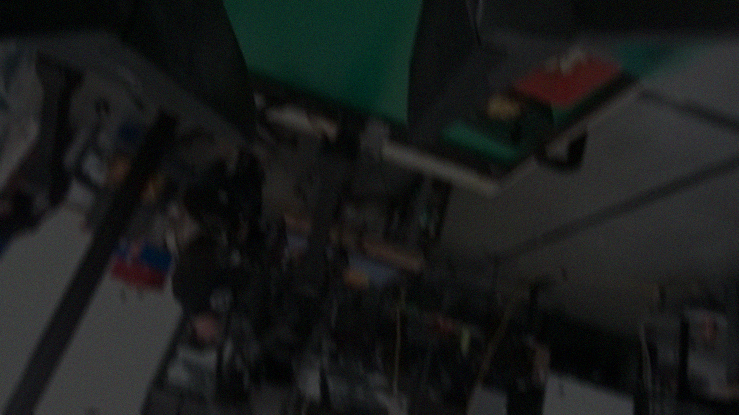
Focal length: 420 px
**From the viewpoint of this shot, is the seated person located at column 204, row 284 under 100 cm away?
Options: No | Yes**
No

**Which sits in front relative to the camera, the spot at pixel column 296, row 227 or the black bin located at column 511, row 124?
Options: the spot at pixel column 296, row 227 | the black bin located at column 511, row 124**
the black bin located at column 511, row 124

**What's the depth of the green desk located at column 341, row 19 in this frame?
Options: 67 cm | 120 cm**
67 cm

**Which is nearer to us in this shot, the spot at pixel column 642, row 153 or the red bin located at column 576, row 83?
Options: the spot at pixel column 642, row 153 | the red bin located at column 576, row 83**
the red bin located at column 576, row 83

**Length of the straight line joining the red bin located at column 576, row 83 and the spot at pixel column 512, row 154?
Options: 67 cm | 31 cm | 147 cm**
31 cm

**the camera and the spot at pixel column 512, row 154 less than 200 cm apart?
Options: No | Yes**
Yes

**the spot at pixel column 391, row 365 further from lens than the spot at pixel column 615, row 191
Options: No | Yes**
Yes

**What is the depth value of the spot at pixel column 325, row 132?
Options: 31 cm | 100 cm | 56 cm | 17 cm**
100 cm

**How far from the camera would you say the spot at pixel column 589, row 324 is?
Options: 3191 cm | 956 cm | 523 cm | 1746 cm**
523 cm

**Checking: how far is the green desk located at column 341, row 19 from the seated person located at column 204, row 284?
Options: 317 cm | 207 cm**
207 cm

